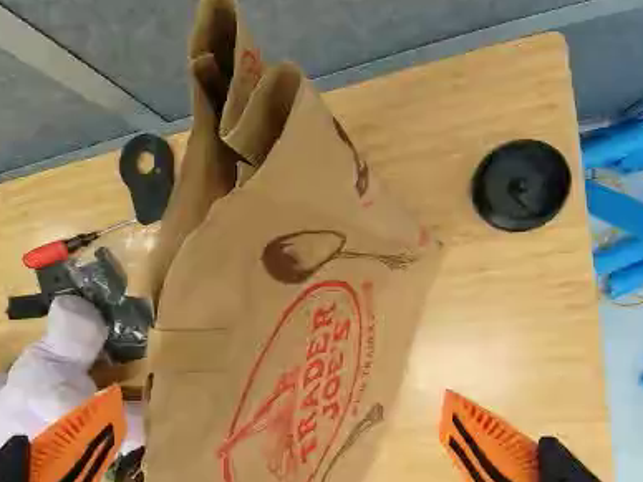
The depth of point <7, 255> is 52.5 cm.
The bag at <267, 381> and point <68, 298> are 36.4 cm apart.
The camera depth at the bag at <267, 381> is 24.0 cm.
Of point <244, 55> and point <497, 161>, the more distant from the viewpoint is point <497, 161>.
Point <554, 10> is at a depth of 49.9 cm.
Ranking point <68, 298> and point <502, 477> by depth, the farther comes out as point <68, 298>.
From where the picture was taken, point <637, 393> is about 103.8 cm away.
